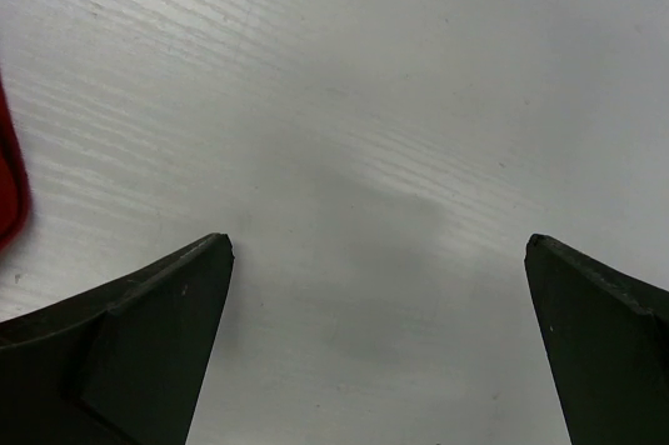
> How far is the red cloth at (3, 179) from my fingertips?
10.8 cm
